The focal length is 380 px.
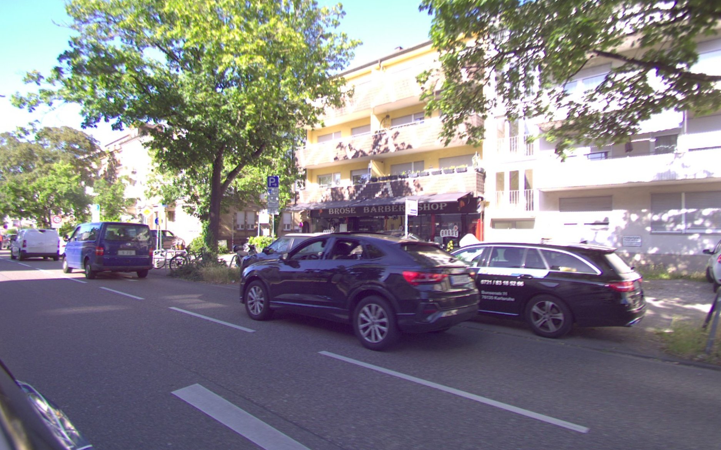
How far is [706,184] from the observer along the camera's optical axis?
45.8 ft

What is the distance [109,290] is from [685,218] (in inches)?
751

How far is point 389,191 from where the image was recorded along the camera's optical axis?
69.9ft

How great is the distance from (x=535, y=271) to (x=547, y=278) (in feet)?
0.89

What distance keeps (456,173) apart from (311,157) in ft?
34.9

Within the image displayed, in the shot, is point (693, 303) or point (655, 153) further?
point (655, 153)

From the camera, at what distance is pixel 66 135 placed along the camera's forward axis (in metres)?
48.0

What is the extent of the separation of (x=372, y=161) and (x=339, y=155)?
2078 mm

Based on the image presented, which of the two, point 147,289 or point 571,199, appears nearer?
point 147,289

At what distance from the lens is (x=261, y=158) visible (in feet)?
53.6

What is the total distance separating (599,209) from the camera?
16099 mm

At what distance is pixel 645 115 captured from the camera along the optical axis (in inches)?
295

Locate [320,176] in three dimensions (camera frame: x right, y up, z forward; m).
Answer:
(-2.87, 3.39, 27.34)

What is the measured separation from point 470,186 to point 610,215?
5.76 m

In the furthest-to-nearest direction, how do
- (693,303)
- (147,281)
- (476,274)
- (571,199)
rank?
(571,199)
(147,281)
(693,303)
(476,274)

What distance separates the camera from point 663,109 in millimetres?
7277

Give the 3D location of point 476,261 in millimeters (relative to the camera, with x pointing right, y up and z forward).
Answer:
(1466, -442, 4849)

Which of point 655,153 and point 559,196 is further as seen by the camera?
point 559,196

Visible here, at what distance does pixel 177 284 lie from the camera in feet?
39.3

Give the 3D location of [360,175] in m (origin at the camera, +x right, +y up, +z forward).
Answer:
(-0.01, 3.25, 26.09)

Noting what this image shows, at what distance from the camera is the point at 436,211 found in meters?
20.6

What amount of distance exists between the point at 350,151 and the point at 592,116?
17.9 metres

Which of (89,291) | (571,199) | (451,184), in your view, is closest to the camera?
(89,291)
